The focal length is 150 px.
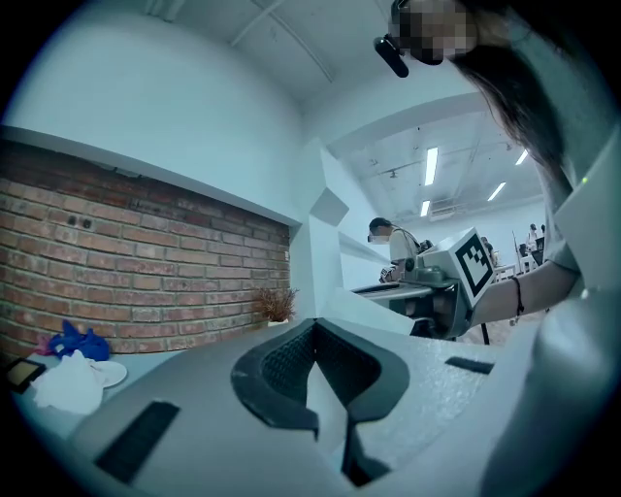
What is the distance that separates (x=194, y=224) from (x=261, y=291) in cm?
44.7

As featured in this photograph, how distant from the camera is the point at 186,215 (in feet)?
1.746

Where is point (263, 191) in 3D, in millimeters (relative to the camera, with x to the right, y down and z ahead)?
(-271, -312, 765)

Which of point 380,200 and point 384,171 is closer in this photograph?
point 384,171

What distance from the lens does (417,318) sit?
0.117 metres

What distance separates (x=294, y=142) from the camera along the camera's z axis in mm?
1141

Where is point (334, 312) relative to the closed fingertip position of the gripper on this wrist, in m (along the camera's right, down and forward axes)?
(0.014, 0.011, 0.028)

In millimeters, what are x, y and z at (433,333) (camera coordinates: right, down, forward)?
(123, 88, 111)

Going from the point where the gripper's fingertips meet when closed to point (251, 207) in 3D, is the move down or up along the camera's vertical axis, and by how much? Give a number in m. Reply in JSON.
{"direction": "up", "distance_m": 0.270}

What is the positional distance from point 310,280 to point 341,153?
119.1 cm

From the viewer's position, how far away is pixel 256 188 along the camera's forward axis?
28.63 inches

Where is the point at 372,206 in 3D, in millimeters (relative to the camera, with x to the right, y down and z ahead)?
(1537, -1058, 3526)

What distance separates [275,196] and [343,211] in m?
0.620

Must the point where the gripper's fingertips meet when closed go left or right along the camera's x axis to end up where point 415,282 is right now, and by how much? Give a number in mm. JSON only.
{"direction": "right", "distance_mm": 110}

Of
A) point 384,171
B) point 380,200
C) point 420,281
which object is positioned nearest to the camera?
point 420,281

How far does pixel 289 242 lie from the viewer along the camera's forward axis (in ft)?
3.494

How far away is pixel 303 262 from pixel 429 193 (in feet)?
13.738

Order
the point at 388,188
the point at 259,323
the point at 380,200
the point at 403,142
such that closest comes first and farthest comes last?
the point at 259,323 < the point at 403,142 < the point at 388,188 < the point at 380,200

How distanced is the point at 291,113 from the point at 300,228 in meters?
1.313

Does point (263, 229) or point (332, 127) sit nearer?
point (263, 229)

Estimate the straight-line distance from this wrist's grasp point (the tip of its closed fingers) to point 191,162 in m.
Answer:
0.728

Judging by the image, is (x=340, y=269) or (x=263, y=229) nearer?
(x=263, y=229)

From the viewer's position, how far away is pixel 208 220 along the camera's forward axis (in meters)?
0.616

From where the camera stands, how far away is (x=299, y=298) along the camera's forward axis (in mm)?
931

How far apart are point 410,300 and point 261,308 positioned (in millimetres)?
807

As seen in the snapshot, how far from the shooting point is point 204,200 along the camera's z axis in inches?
23.86

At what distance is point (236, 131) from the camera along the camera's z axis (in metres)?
0.648
